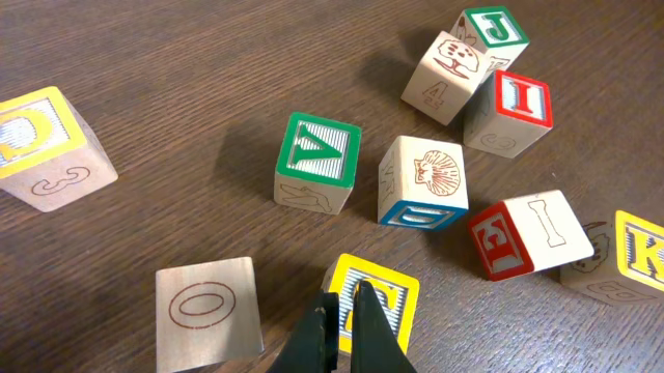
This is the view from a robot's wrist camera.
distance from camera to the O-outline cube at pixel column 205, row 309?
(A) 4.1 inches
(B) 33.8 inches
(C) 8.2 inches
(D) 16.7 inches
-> A
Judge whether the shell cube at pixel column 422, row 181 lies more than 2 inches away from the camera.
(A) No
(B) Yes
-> B
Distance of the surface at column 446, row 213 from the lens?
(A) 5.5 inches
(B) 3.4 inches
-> A
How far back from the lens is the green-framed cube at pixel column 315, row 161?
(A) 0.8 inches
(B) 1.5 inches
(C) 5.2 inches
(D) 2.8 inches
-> C
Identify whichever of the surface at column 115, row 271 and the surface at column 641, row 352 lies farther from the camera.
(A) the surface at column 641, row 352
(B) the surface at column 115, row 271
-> A
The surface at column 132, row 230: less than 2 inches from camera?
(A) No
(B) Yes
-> A
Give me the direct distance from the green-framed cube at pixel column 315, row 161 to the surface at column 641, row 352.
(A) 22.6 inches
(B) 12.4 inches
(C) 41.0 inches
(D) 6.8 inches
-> D
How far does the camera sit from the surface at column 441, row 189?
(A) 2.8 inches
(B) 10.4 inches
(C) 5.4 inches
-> C
